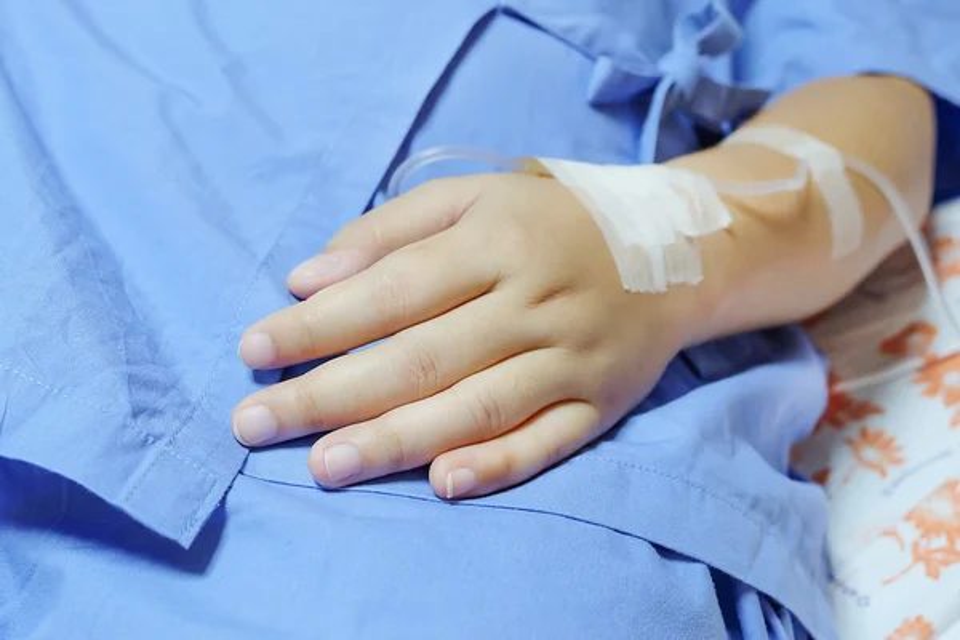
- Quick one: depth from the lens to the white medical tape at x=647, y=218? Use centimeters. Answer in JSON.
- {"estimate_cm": 43.5}
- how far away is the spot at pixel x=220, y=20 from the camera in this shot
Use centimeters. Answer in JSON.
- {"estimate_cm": 45.4}
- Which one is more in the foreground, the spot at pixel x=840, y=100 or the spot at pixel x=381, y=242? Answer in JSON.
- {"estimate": "spot at pixel x=381, y=242"}
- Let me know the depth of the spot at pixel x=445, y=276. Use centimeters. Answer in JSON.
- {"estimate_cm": 40.9}
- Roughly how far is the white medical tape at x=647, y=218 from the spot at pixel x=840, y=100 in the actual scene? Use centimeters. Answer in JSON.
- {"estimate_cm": 12.2}
